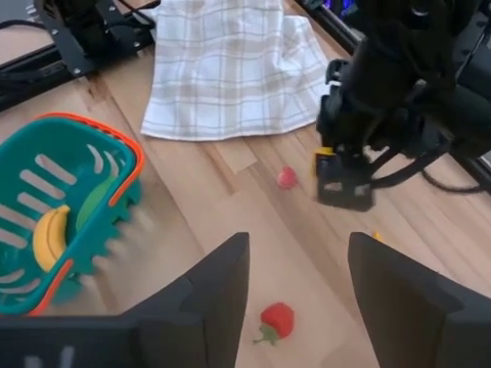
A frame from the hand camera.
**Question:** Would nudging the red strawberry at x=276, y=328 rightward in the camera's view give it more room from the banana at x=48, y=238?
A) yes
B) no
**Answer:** A

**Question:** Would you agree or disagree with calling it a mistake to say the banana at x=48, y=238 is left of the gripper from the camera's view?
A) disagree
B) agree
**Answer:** A

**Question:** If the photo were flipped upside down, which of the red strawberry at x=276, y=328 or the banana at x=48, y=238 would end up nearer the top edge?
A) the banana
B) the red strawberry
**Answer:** B

